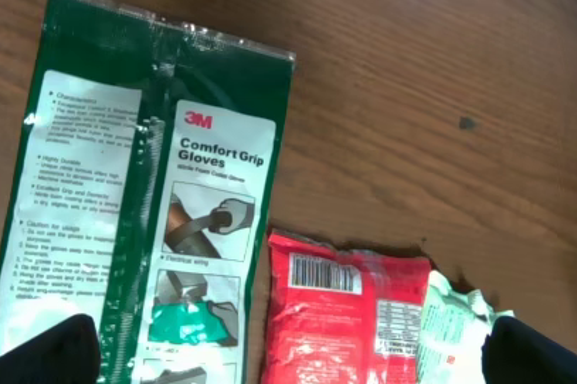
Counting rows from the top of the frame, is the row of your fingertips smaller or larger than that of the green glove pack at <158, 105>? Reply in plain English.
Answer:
The row number is larger for the fingertips.
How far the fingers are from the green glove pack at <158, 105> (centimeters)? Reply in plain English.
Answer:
Straight-line range from the fingertips to the green glove pack at <158, 105>: 18.9 cm.
